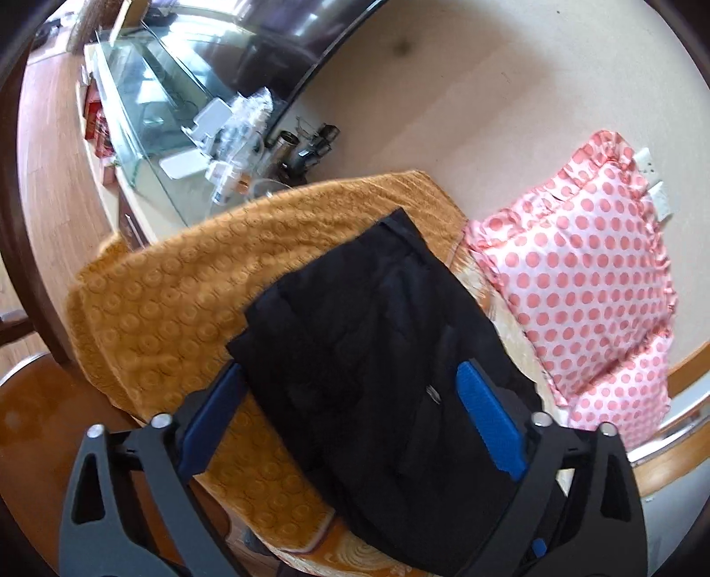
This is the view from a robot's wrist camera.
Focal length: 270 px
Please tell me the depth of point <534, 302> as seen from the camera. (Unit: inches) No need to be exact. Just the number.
17
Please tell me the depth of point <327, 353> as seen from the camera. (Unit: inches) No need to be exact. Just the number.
5
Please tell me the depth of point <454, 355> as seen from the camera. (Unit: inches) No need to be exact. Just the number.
7
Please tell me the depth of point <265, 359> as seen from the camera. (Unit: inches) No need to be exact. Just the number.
4
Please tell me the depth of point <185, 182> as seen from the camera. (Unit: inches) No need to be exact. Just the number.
17
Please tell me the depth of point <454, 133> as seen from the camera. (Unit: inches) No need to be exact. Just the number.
19
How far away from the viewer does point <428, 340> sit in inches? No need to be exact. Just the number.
7
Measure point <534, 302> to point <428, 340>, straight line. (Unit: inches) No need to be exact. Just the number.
15
